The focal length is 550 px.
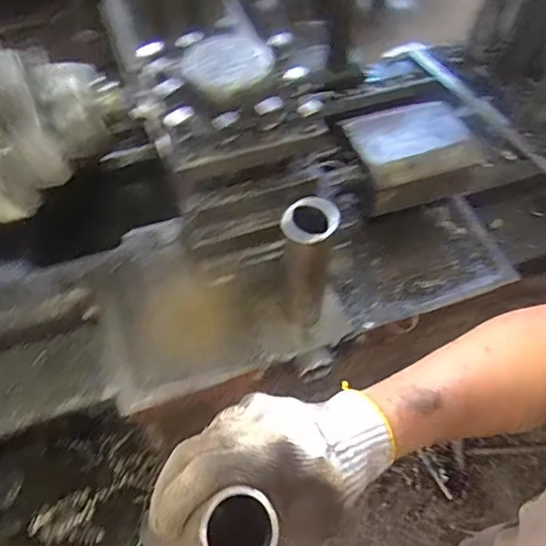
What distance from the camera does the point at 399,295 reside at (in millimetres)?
637

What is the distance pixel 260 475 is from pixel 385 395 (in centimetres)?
11.7

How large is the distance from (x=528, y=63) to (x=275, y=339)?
1.981 feet

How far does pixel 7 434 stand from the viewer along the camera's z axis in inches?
26.68

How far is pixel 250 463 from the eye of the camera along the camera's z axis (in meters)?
0.311

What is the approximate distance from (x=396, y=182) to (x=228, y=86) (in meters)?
0.235

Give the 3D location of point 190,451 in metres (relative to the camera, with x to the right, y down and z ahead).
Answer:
(-0.050, 0.107, 0.329)

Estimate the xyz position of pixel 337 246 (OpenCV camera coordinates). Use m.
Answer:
(0.079, -0.032, 0.664)

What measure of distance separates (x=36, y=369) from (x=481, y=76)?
0.797 m

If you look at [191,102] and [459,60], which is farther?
[459,60]

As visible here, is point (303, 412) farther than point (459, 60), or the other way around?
point (459, 60)

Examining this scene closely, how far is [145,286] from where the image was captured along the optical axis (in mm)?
644

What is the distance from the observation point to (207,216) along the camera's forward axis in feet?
1.971

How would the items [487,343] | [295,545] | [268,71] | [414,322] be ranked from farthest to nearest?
[414,322] → [268,71] → [487,343] → [295,545]

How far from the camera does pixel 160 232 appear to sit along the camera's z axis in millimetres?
715

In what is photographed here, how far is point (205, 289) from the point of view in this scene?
630mm

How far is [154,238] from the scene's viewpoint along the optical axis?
2.304ft

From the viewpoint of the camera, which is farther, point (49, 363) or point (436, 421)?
point (49, 363)

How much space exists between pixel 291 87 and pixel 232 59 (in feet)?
0.205

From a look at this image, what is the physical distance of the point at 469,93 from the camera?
0.819m

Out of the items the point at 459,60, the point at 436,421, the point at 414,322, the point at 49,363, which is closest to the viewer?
the point at 436,421

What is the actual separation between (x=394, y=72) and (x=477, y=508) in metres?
1.041

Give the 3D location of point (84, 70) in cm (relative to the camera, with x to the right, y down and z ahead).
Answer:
(-20.5, -22.0, 59.4)
